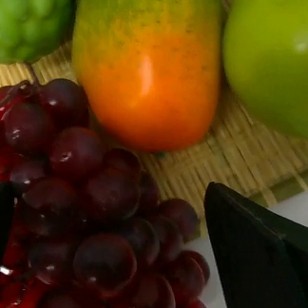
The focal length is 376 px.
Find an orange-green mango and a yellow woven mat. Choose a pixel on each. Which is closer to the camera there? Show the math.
Orange-green mango: at (147, 25), depth ~ 14.0 cm
Yellow woven mat: at (254, 147), depth ~ 17.8 cm
Comparison: 14.0 < 17.8
Answer: orange-green mango
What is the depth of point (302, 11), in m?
0.121
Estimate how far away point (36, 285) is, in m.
0.131
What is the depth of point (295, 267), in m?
0.077
